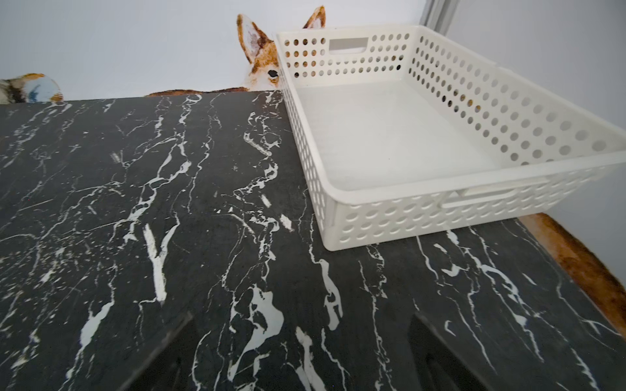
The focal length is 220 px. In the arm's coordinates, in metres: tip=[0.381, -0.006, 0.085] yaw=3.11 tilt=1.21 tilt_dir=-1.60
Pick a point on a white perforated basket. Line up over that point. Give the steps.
White perforated basket: pixel (435, 143)
Where the gripper would land: (303, 357)
Error right in the picture ≈ 0.173 m
Error up in the picture ≈ 0.222 m
Picture right, in the arm's axes = (cos(yaw), sin(yaw)) = (cos(3.11), sin(3.11)) = (-1.000, 0.032)
Picture up, in the arm's axes = (-sin(yaw), cos(yaw)) = (-0.032, -1.000)
Move = error right · picture right + error up · picture up = 0.173 · (-1.000, 0.032) + 0.222 · (-0.032, -1.000) = (-0.180, -0.216) m
Target = tip + move = (0.381, -0.006) + (-0.180, -0.216) = (0.201, -0.222) m
Length of the move = √((-0.180)² + (-0.216)²) = 0.281 m
Lined up already (within 0.02 m)? 0.281 ≥ 0.02, so no
